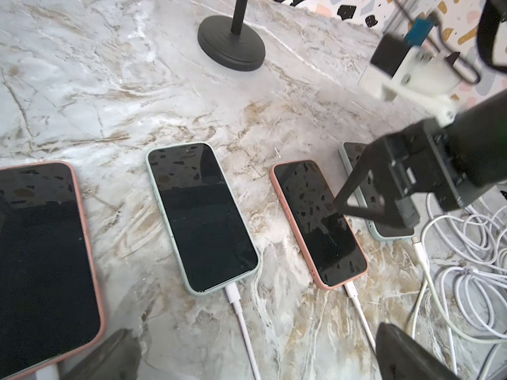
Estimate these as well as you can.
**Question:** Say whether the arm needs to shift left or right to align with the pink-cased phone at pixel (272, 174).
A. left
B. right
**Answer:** B. right

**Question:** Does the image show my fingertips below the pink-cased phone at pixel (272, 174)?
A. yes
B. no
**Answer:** A. yes

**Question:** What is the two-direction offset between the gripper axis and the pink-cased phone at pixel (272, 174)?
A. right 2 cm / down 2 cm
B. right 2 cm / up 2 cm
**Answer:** A. right 2 cm / down 2 cm

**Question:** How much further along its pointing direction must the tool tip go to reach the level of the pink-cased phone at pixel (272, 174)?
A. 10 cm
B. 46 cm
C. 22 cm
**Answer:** C. 22 cm

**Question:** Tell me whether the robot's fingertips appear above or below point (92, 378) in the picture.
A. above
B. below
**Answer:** A. above

